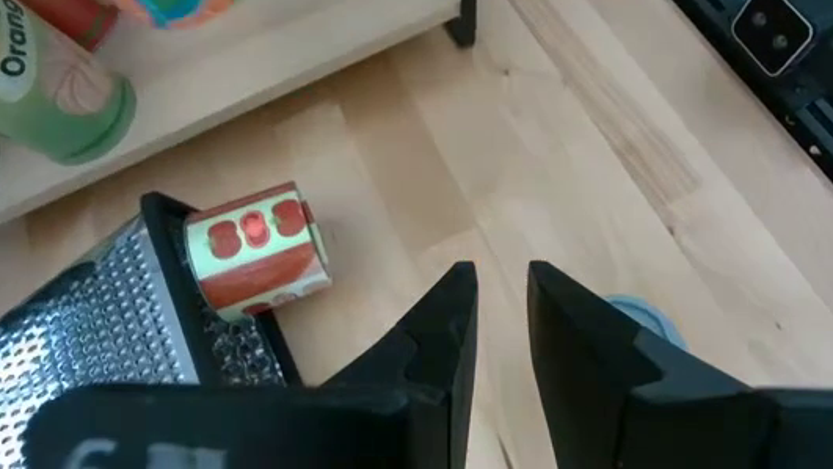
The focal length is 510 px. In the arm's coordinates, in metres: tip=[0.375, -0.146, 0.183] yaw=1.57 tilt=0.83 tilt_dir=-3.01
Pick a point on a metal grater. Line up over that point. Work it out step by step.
Metal grater: at (96, 333)
Spot straight below the gripper: (522, 380)
Gap right in the image ≈ -0.200 m
Gap up in the image ≈ 0.017 m
Image right, in the arm's axes = (cos(yaw), sin(yaw)) = (cos(1.57), sin(1.57)) = (0.001, 1.000)
Image up, in the arm's axes = (-sin(yaw), cos(yaw)) = (-1.000, 0.001)
Move = gap right · image right + gap up · image up = -0.200 · (0.001, 1.000) + 0.017 · (-1.000, 0.001) = (-0.017, -0.200) m
Target = tip + move = (0.375, -0.146) + (-0.017, -0.200) = (0.358, -0.346) m
Distance to move = √((-0.017)² + (-0.200)²) = 0.201 m
Lined up to begin with (within 0.02 m)? 0.201 ≥ 0.02, so no
